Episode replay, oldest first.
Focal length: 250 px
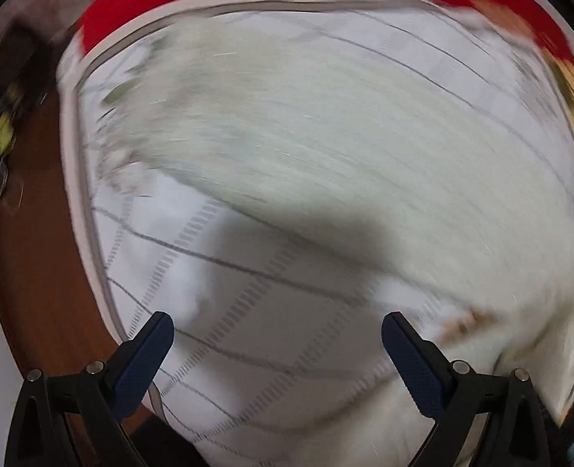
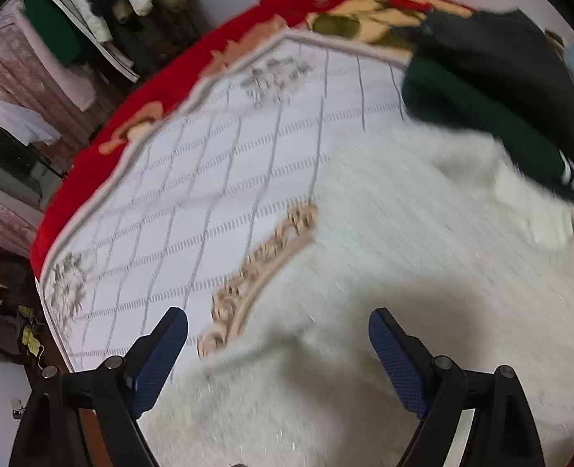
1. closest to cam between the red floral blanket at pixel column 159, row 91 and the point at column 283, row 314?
the point at column 283, row 314
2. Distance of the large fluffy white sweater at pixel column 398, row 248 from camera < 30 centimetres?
yes
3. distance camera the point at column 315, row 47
40 centimetres
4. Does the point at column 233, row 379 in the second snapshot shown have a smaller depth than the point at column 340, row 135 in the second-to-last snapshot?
no
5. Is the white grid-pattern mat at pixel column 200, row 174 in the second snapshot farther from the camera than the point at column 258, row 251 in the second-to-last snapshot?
yes
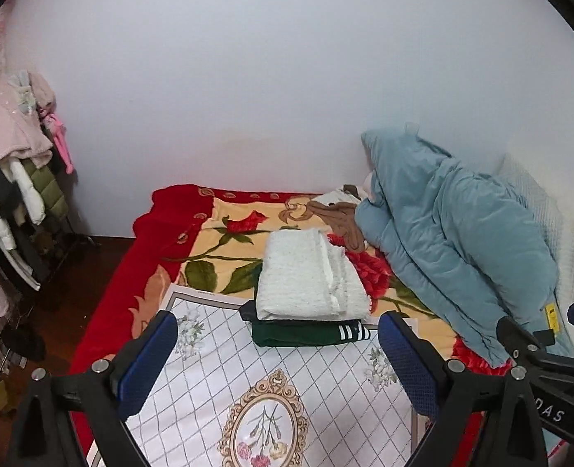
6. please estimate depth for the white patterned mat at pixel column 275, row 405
51 centimetres
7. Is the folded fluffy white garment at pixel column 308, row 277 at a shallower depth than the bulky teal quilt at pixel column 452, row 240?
yes
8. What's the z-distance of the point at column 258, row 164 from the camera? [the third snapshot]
119 centimetres
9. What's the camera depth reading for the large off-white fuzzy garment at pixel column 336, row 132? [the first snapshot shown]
14 centimetres
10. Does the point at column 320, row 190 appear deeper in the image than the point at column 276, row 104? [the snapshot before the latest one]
no
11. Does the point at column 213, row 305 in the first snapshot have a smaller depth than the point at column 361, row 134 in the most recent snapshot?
yes
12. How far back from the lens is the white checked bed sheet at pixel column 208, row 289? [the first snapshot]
14 centimetres
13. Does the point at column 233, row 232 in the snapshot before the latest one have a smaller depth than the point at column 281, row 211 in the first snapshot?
no
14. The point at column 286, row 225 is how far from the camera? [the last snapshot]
107 centimetres
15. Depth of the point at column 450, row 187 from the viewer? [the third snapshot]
75 centimetres
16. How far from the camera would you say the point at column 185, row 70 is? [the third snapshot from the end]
14 centimetres
